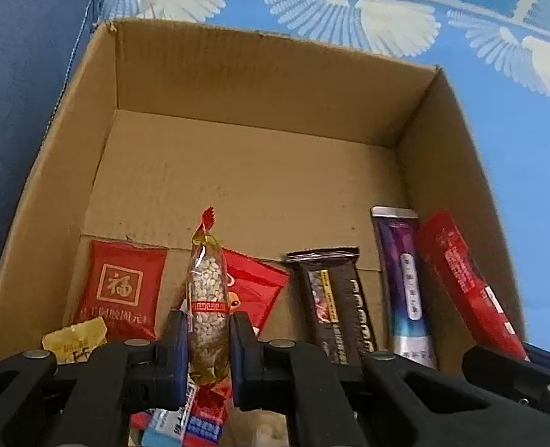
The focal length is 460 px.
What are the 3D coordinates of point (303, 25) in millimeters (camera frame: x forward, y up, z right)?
(548, 249, 42)

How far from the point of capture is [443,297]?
1.047ft

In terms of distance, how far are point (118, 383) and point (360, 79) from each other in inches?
12.96

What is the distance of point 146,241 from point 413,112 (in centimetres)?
24.8

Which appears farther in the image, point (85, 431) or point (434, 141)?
point (434, 141)

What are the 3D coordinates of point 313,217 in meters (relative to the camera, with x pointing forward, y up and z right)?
(0.367, 0.005, 0.030)

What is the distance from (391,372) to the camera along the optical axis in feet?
0.298

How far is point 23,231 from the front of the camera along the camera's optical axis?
21.4 centimetres

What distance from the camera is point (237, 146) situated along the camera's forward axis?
390 millimetres

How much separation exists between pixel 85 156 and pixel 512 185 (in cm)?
43.4

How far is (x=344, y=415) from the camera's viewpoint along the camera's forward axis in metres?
0.073

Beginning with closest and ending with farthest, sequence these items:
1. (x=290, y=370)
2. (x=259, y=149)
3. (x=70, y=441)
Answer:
1. (x=70, y=441)
2. (x=290, y=370)
3. (x=259, y=149)

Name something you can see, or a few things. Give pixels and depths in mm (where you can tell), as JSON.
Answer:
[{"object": "open cardboard box", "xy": [439, 143], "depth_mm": 346}, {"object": "purple stick pack", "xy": [405, 285], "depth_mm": 332}, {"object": "clear peanut packet", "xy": [207, 298]}, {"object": "red square sachet", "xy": [122, 288], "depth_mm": 292}, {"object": "dark chocolate bar", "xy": [336, 310], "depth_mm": 310}]

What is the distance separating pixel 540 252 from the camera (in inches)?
16.92

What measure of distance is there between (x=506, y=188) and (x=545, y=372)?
37.2 centimetres

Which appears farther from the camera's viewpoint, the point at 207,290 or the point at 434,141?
the point at 434,141

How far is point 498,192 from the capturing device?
0.460 m

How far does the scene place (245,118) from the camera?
0.396 metres
